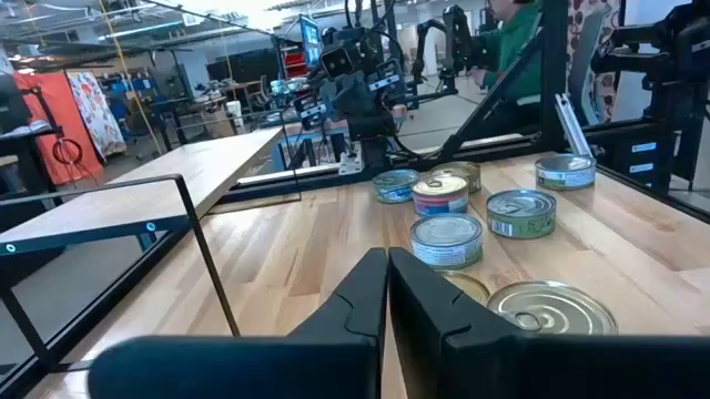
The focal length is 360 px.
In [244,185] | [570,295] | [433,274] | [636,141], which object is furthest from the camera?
[244,185]

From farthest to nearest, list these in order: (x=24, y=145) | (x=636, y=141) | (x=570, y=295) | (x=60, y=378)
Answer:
(x=24, y=145) → (x=636, y=141) → (x=60, y=378) → (x=570, y=295)

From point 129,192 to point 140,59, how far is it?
14.446ft

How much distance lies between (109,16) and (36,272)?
2.841m

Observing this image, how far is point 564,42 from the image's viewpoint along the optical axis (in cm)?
65.8

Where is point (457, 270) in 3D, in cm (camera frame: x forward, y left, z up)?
(40.1, -11.2, -7.6)

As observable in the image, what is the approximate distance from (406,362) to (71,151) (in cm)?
493.3

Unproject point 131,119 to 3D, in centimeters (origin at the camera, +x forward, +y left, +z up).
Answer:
(415.7, 263.7, 97.5)

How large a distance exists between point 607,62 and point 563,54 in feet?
0.628

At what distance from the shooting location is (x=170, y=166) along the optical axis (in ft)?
1.634

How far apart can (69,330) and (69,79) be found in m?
4.775

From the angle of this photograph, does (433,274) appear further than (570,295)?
No

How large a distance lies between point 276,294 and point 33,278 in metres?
3.018

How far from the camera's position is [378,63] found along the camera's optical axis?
1.873ft

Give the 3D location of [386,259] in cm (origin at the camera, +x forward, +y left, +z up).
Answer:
(9.5, -0.8, -1.5)

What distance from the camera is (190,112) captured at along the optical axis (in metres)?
3.948

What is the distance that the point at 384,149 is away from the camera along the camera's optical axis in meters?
0.734

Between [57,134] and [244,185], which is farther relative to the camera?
[57,134]

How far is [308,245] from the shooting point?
523 mm

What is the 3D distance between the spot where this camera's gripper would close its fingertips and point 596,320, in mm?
218

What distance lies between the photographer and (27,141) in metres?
3.376

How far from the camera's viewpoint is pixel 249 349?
35 mm

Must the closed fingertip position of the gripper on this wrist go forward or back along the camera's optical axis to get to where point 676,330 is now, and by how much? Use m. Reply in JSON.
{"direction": "forward", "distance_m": 0.167}

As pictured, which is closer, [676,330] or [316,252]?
[676,330]

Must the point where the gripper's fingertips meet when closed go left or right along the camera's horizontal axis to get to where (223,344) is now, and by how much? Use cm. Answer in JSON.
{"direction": "left", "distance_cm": 2.3}

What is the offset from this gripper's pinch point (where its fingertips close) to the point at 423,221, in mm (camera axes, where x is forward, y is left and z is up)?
(350, -74, -5)

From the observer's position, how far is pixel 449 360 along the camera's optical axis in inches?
2.24
